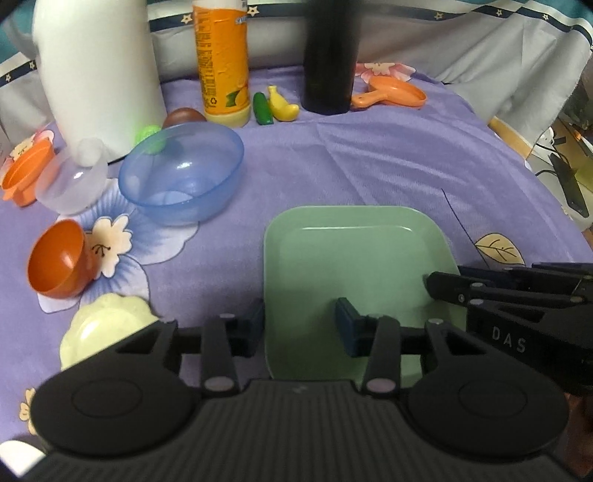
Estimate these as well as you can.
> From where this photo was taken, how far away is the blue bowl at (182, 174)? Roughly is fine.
roughly 10 inches
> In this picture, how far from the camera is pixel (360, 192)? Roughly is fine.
roughly 10 inches
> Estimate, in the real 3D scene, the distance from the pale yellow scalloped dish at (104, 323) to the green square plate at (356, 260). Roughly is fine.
roughly 7 inches
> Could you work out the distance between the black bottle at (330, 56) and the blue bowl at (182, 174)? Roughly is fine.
roughly 8 inches
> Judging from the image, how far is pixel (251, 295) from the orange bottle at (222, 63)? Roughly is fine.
roughly 9 inches
